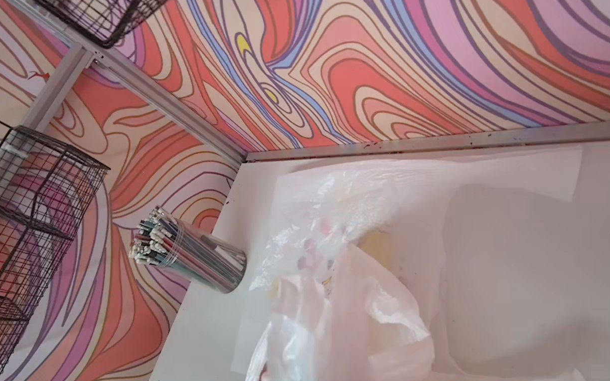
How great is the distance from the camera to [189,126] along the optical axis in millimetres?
788

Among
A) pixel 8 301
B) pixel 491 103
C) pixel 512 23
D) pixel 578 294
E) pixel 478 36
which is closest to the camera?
pixel 578 294

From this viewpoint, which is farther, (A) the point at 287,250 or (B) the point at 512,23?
(A) the point at 287,250

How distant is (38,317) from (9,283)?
81 millimetres

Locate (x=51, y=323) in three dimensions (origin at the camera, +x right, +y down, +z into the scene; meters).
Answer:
(-0.465, 0.229, 0.636)

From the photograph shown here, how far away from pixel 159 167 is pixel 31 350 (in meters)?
0.384

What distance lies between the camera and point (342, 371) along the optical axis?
84mm

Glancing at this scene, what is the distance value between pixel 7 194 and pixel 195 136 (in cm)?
35.3

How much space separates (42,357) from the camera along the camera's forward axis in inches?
24.71

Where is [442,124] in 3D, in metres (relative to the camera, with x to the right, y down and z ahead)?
(0.207, -0.093, 0.498)

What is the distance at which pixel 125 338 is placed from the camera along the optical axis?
2.361ft

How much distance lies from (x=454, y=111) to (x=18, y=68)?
2.363 feet

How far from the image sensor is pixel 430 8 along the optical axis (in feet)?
1.181

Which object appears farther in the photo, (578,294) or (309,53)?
(309,53)

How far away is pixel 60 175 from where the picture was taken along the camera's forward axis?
0.632 metres

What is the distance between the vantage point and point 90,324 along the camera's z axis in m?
0.676

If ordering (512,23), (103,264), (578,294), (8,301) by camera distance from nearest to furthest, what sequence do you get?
(578,294)
(512,23)
(8,301)
(103,264)

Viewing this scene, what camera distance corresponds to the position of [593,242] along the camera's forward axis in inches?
12.43

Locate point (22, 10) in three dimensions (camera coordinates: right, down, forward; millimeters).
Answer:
(-481, -287, 603)

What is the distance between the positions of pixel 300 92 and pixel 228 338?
0.417 meters

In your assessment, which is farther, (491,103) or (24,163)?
(24,163)

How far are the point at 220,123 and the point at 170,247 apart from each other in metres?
0.337

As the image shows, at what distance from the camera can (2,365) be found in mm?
586
